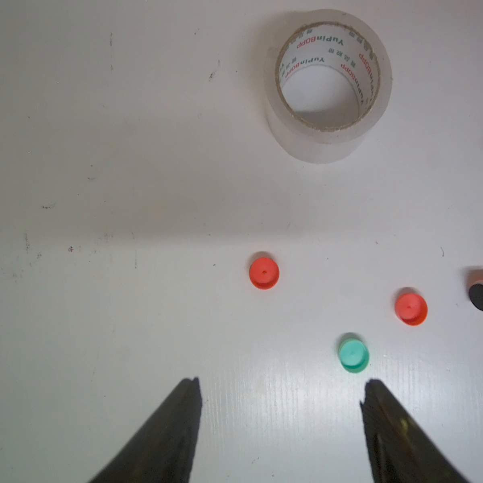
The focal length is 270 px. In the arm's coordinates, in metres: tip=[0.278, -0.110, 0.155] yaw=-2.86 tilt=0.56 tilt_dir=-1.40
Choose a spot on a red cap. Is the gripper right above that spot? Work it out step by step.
Red cap: at (263, 274)
Going straight down, the gripper lands at: (271, 316)
Offset right in the image ≈ -0.006 m
Offset up in the image ≈ 0.035 m
Image right, in the arm's axes = (cos(yaw), sin(yaw)) = (cos(-2.86), sin(-2.86)) = (-0.961, -0.278)
Image up, in the arm's axes = (-sin(yaw), cos(yaw)) = (0.278, -0.961)
Move = offset right · image right + offset up · image up = -0.006 · (-0.961, -0.278) + 0.035 · (0.278, -0.961) = (0.015, -0.032) m
Target = tip + move = (0.278, -0.110) + (0.015, -0.032) = (0.293, -0.142) m
Length of the move = √(0.015² + (-0.032)²) = 0.035 m
Lined up (within 0.02 m)? 0.035 ≥ 0.02, so no
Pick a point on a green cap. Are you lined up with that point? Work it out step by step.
Green cap: at (354, 354)
Going straight down, the gripper lands at: (271, 316)
Offset right in the image ≈ 0.073 m
Offset up in the image ≈ -0.032 m
Image right, in the arm's axes = (cos(yaw), sin(yaw)) = (cos(-2.86), sin(-2.86)) = (-0.961, -0.278)
Image up, in the arm's axes = (-sin(yaw), cos(yaw)) = (0.278, -0.961)
Move = offset right · image right + offset up · image up = 0.073 · (-0.961, -0.278) + (-0.032) · (0.278, -0.961) = (-0.079, 0.010) m
Target = tip + move = (0.278, -0.110) + (-0.079, 0.010) = (0.199, -0.100) m
Length of the move = √((-0.079)² + 0.010²) = 0.080 m
Lined up (within 0.02 m)? 0.080 ≥ 0.02, so no
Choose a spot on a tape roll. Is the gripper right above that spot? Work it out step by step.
Tape roll: at (327, 37)
Going straight down, the gripper lands at: (271, 316)
Offset right in the image ≈ 0.045 m
Offset up in the image ≈ 0.214 m
Image right, in the arm's axes = (cos(yaw), sin(yaw)) = (cos(-2.86), sin(-2.86)) = (-0.961, -0.278)
Image up, in the arm's axes = (-sin(yaw), cos(yaw)) = (0.278, -0.961)
Move = offset right · image right + offset up · image up = 0.045 · (-0.961, -0.278) + 0.214 · (0.278, -0.961) = (0.016, -0.218) m
Target = tip + move = (0.278, -0.110) + (0.016, -0.218) = (0.294, -0.328) m
Length of the move = √(0.016² + (-0.218)²) = 0.219 m
Lined up (within 0.02 m)? 0.219 ≥ 0.02, so no
